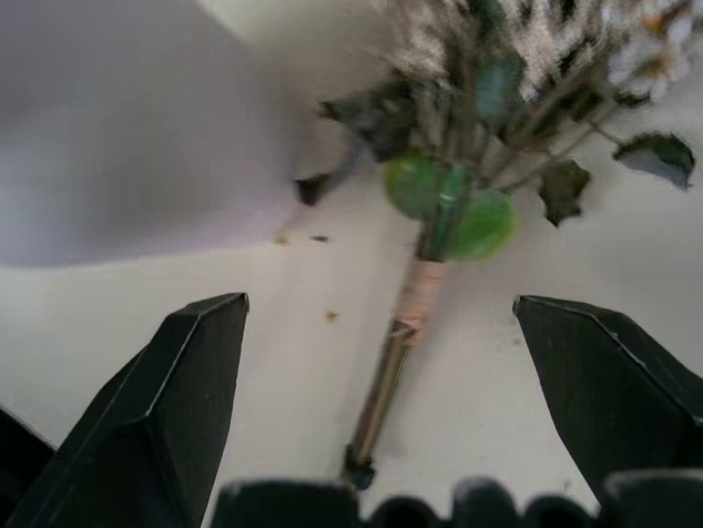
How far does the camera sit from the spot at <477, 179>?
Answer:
140 mm
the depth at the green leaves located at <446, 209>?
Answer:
143 mm
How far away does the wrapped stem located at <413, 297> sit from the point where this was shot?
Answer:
154 mm
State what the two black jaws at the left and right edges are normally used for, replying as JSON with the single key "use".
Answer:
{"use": "gripping and picking up objects"}
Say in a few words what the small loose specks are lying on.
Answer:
On the white surface.
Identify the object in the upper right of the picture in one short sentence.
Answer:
It is a bouquet of flowers and leaves with its stems bound together.
